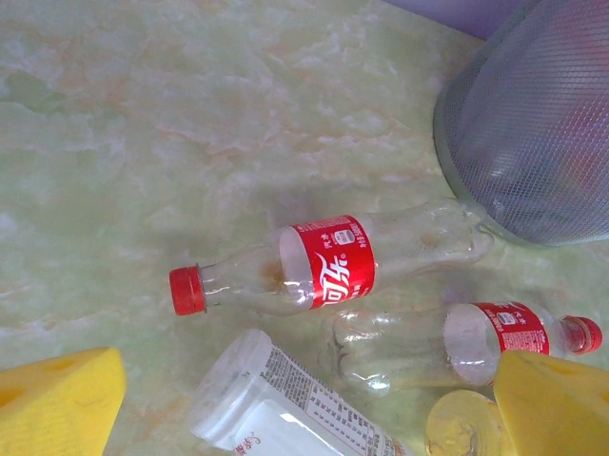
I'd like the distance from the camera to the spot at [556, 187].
27.5cm
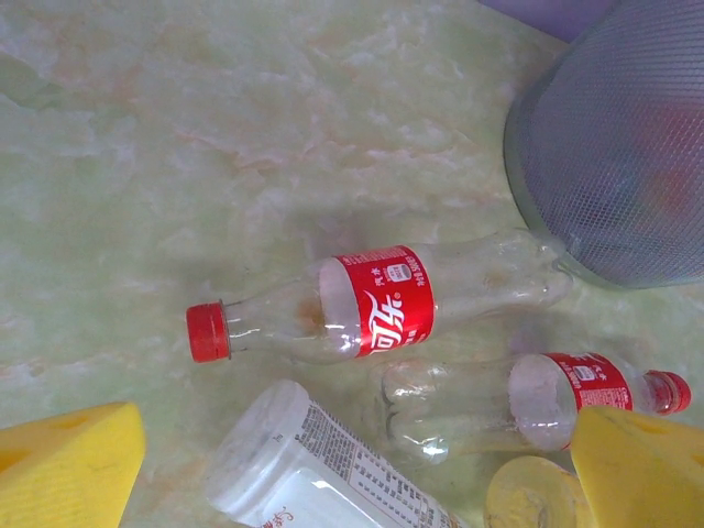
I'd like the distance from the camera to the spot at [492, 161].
35.8cm
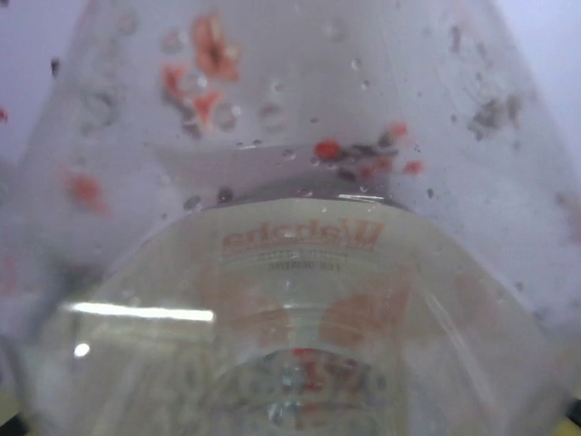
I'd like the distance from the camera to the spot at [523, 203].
37.3cm
